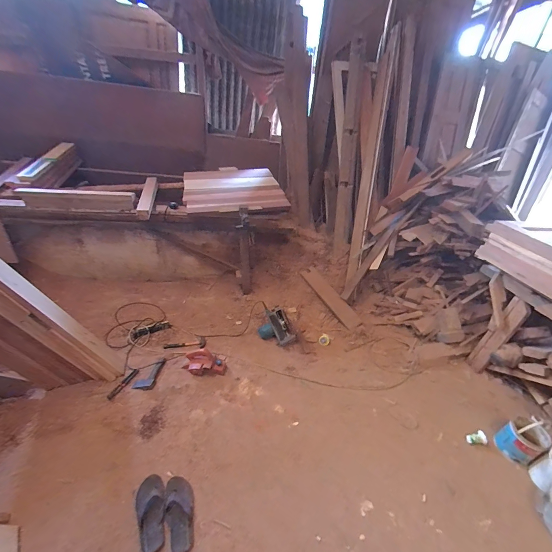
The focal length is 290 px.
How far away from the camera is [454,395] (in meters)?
1.945

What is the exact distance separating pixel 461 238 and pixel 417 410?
4.519ft

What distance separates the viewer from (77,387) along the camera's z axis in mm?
1683

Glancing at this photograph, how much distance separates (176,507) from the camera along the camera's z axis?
1.239 m

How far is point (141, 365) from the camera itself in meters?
1.842

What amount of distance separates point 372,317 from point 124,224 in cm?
212.0

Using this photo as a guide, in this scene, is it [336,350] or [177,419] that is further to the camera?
[336,350]

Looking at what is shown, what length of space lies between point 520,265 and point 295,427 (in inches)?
64.98

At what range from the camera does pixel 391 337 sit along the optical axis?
7.428 ft

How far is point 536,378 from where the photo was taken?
1739mm

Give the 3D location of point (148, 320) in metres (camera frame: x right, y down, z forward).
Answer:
(-0.929, 0.329, 2.120)

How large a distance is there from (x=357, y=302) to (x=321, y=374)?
903mm

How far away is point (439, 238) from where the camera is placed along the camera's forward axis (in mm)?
2305

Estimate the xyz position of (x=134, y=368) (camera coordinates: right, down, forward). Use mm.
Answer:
(-882, 578, 1815)

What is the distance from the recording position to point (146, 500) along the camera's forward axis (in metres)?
1.238

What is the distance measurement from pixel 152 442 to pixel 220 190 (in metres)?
1.837

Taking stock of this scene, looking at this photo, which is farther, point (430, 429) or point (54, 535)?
point (430, 429)

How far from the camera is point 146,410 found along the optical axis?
1.630 meters

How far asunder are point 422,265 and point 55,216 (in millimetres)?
2928

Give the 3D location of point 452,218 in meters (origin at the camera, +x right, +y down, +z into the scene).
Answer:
(1.385, -0.448, 2.285)

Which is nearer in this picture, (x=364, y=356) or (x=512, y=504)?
(x=512, y=504)

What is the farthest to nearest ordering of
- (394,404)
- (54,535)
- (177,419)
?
1. (394,404)
2. (177,419)
3. (54,535)

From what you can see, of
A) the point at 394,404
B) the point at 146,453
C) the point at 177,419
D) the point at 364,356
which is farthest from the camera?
the point at 364,356
